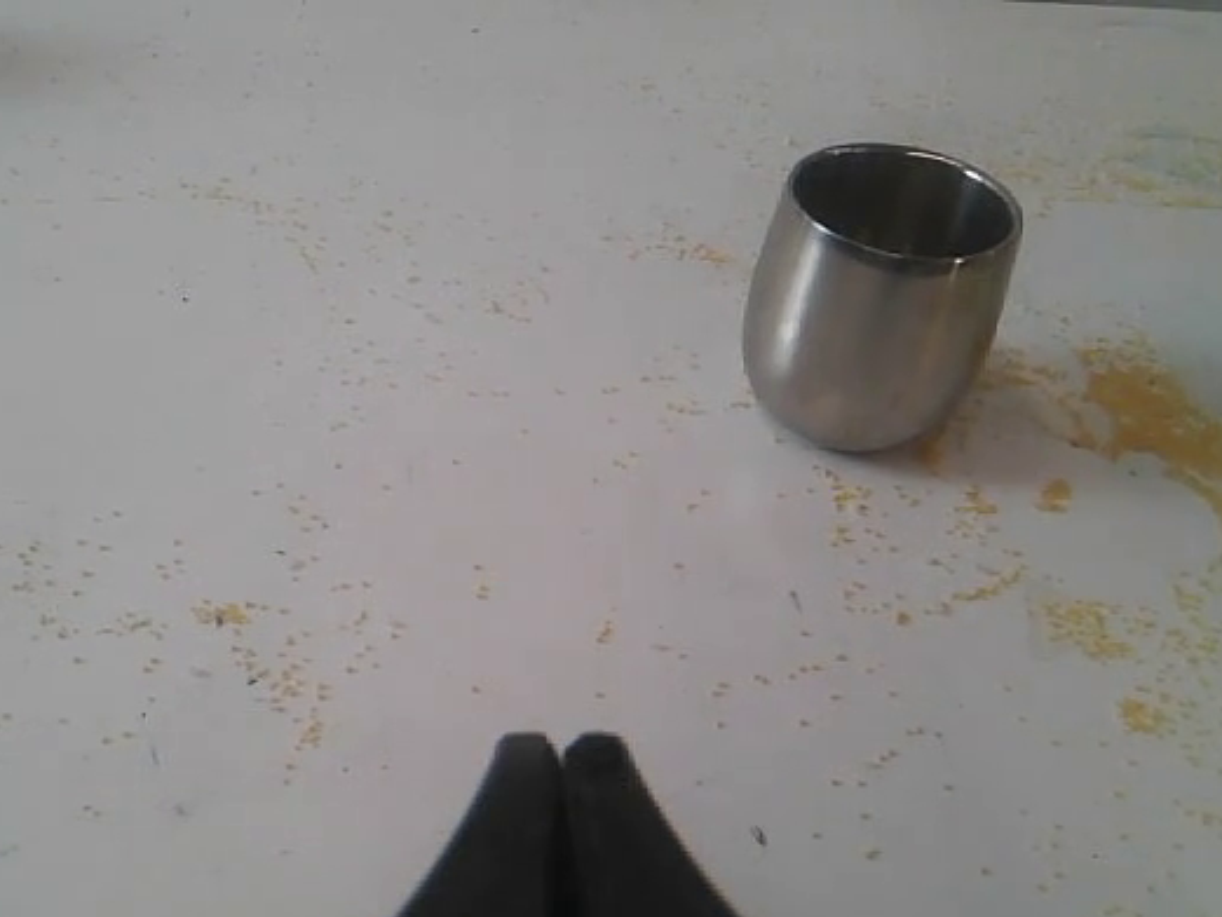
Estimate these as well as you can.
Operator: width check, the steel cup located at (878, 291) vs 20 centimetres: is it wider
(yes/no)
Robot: No.
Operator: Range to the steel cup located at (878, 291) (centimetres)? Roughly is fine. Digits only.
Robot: 31
